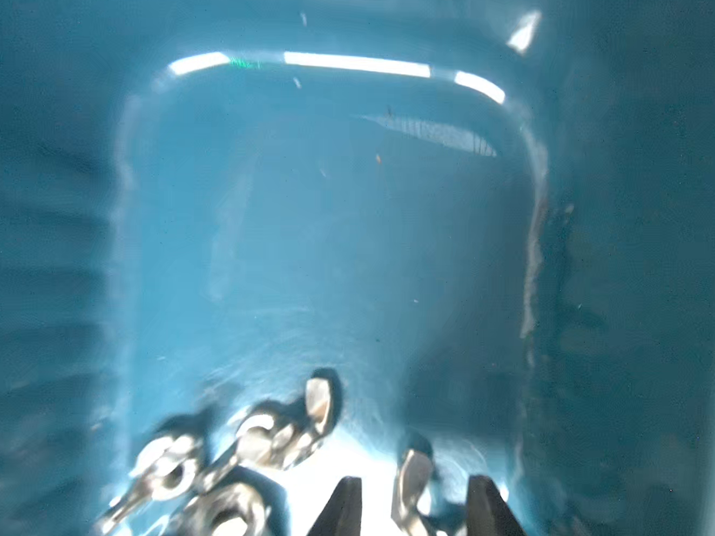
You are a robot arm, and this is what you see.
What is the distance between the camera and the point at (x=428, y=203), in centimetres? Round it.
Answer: 12 centimetres
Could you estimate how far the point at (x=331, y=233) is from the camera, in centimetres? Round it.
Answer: 12 centimetres
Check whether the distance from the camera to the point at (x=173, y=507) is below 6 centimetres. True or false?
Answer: False
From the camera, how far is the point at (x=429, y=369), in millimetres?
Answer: 116 millimetres
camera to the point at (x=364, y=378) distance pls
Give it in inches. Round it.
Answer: 5 inches
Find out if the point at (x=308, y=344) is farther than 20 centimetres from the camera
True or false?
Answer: False
